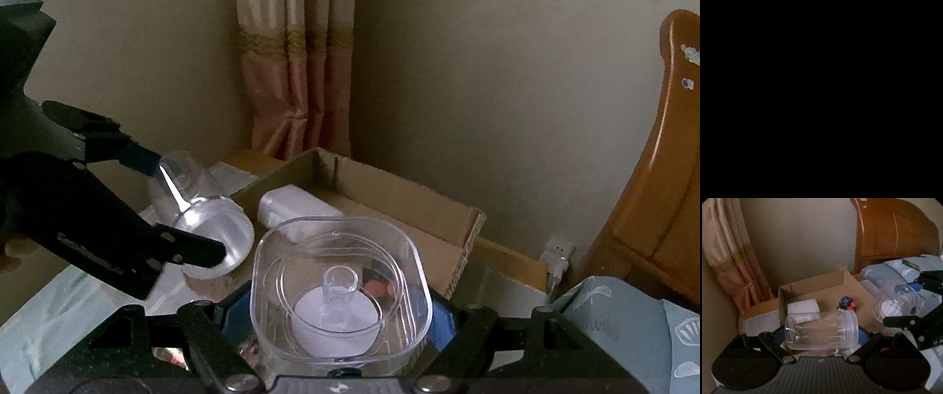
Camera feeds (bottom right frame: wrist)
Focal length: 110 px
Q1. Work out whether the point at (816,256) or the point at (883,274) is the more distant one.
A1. The point at (816,256)

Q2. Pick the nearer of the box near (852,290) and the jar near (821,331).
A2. The jar

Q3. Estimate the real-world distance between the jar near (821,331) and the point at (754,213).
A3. Approximately 31.5 inches

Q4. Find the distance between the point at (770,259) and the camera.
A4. Approximately 28.2 inches

